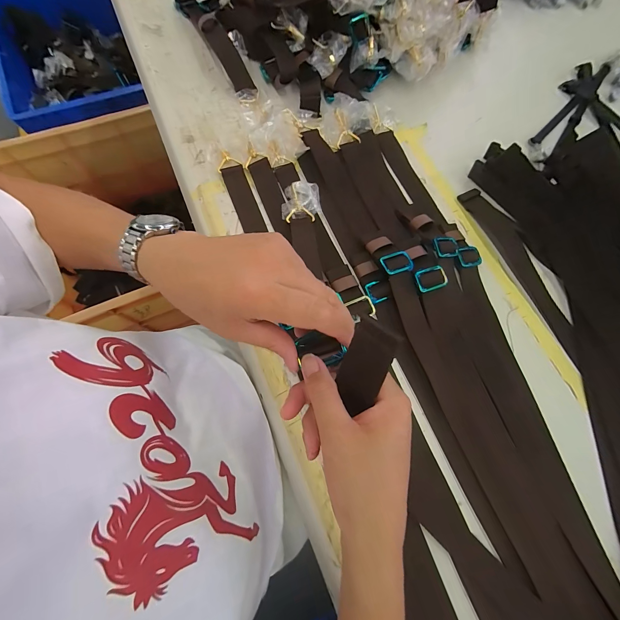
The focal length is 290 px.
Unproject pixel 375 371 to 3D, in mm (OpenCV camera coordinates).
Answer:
(46, 43, 204)

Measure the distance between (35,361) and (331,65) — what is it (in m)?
0.597

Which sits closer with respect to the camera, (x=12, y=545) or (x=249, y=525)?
(x=12, y=545)

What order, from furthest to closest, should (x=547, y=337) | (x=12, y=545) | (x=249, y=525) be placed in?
(x=547, y=337)
(x=249, y=525)
(x=12, y=545)

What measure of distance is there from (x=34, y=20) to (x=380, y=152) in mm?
1517

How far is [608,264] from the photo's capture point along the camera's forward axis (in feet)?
1.435

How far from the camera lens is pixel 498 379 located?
400 mm

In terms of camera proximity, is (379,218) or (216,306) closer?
(216,306)

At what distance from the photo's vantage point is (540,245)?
1.503ft

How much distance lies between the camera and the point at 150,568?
0.176m

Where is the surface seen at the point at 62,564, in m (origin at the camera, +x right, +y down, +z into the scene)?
(-0.130, 0.134, 0.151)

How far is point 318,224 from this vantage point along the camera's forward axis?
44.9cm

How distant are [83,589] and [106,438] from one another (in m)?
0.079

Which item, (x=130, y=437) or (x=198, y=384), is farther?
(x=198, y=384)

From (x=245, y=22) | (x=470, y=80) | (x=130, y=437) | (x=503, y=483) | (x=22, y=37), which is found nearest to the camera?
(x=130, y=437)

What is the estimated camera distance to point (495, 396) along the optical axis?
0.392m

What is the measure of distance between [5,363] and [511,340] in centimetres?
53.5

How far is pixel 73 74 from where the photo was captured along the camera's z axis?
1.013 metres

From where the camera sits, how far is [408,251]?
418 mm

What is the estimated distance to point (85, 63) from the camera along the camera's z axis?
1029mm

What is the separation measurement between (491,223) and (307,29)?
45.4 centimetres

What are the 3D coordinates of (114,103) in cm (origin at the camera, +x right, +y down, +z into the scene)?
(-60.6, -64.1, 90.5)

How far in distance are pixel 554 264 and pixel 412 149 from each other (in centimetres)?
30.1
